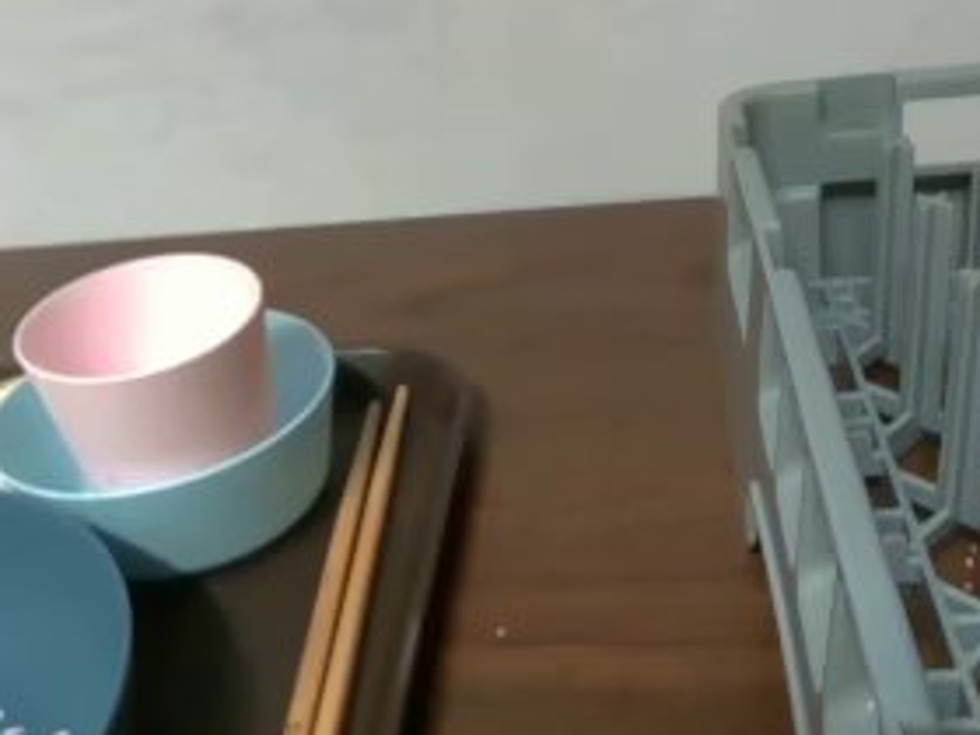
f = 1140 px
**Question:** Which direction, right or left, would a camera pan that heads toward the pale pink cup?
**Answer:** left

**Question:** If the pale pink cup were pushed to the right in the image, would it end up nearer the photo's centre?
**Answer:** yes

